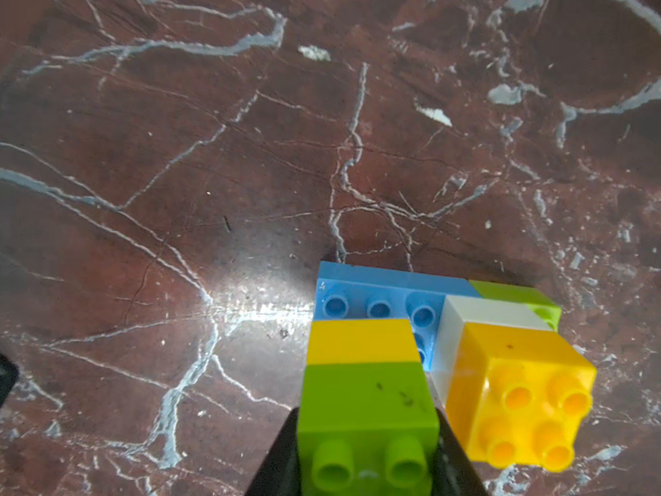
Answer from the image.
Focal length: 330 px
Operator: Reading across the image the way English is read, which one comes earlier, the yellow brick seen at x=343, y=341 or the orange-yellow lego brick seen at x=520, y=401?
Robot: the yellow brick
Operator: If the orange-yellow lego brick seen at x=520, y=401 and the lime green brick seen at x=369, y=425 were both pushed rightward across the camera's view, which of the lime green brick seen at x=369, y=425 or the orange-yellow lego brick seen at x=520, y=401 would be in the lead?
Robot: the orange-yellow lego brick
